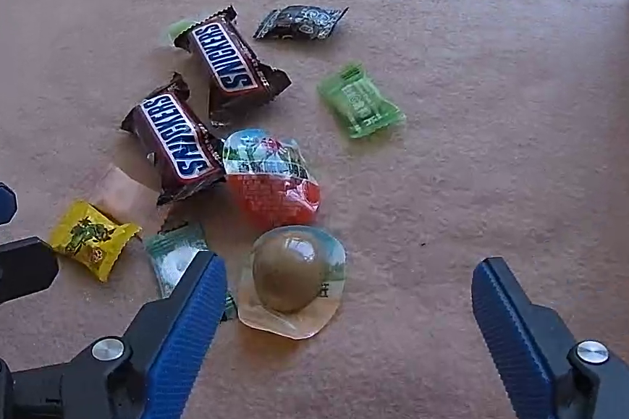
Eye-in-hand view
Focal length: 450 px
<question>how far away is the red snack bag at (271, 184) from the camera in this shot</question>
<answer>About 16.5 cm.</answer>
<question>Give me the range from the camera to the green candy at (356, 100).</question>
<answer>About 20.1 cm.</answer>
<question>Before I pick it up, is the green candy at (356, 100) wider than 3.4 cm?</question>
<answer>No.</answer>
